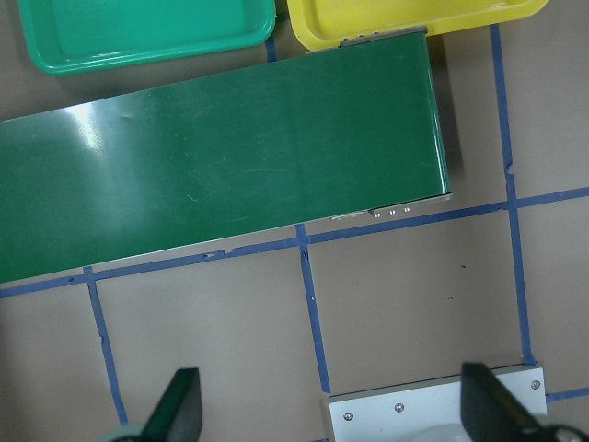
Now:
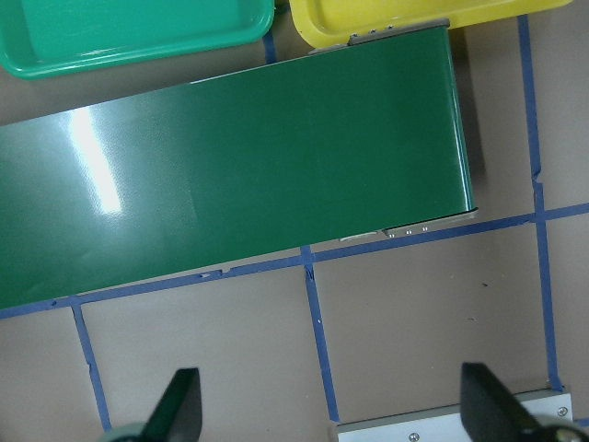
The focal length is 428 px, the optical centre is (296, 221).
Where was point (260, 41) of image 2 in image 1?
[263, 45]
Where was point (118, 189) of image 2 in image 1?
[135, 171]
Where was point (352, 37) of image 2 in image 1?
[342, 41]
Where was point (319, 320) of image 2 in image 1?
[313, 298]
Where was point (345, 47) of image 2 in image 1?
[336, 49]
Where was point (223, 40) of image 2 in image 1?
[230, 44]
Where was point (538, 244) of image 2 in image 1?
[511, 229]
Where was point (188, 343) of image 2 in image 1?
[193, 318]
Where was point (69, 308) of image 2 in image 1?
[85, 284]
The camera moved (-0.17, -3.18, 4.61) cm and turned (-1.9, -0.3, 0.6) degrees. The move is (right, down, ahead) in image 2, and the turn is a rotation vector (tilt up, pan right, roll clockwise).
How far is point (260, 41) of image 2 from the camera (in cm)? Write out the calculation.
In image 1: (263, 45)
Lens distortion: small
Corrected for the turn = (263, 45) rotated by (1.9, 0.3, -0.6) degrees = (263, 29)
Disparity in y = 29 - 41 = -12 px
Pixels from centre = 29 - 221 = -192 px
Depth = (focal length · move down - pixels from centre · move ahead) / disparity = (428 · (-3.18) - (-192) · 4.61) / (-12) = (-1361.04 - (-885.12)) / (-12) = -475.92 / (-12) = 39.7 cm
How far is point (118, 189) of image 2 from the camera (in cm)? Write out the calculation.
In image 1: (135, 171)
Lens distortion: small
Corrected for the turn = (135, 171) rotated by (1.9, 0.3, -0.6) degrees = (136, 158)
Disparity in y = 158 - 189 = -31 px
Pixels from centre = 158 - 221 = -63 px
Depth = (focal length · move down - pixels from centre · move ahead) / disparity = (428 · (-3.18) - (-63) · 4.61) / (-31) = (-1361.04 - (-290.43)) / (-31) = -1070.61 / (-31) = 34.5 cm
